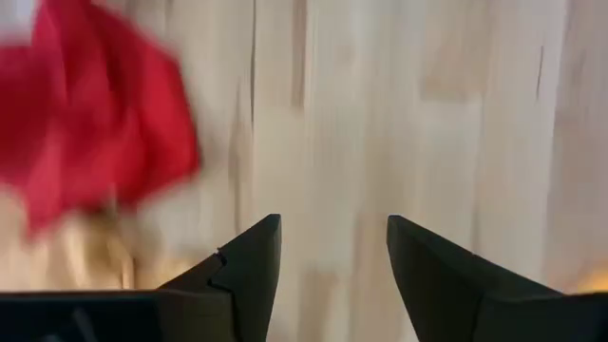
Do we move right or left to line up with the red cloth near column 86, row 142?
left

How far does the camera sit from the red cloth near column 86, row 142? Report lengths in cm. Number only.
26.0

